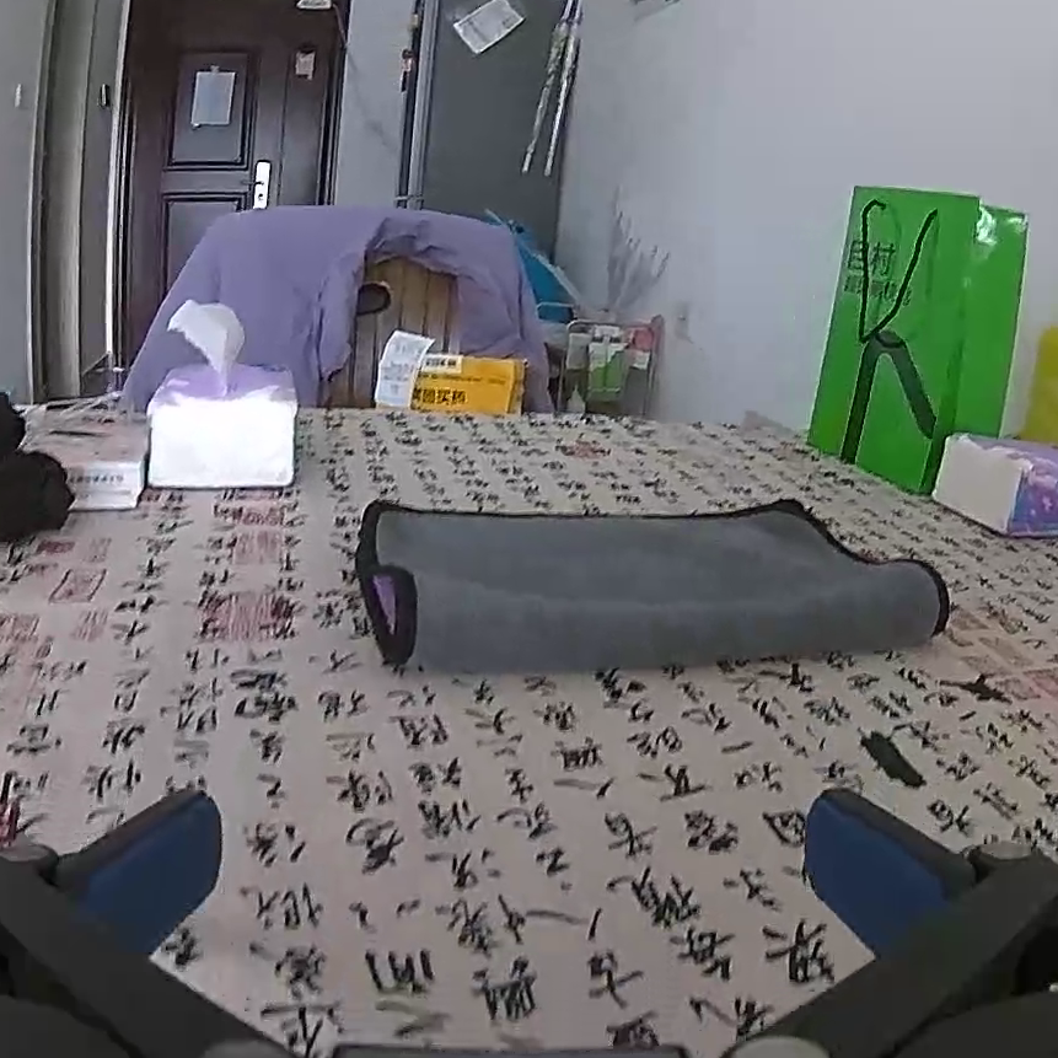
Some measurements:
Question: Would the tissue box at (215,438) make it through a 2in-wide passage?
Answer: No.

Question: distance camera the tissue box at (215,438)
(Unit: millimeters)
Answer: About 591mm.

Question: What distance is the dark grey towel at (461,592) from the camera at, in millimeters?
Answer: About 398mm.

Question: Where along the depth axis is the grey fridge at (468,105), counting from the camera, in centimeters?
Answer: About 301.1cm.

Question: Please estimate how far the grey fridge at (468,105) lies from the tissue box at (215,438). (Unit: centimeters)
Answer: About 289.6cm.

